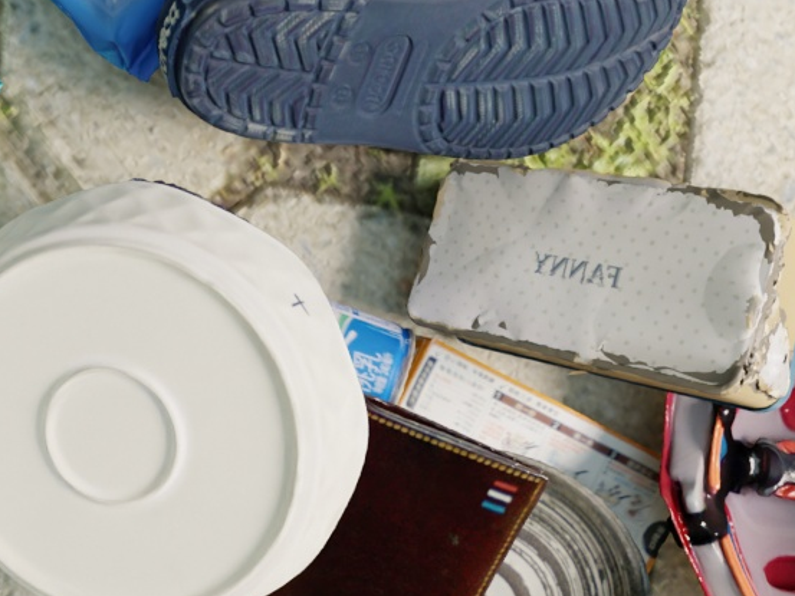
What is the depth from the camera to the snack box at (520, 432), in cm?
65.1
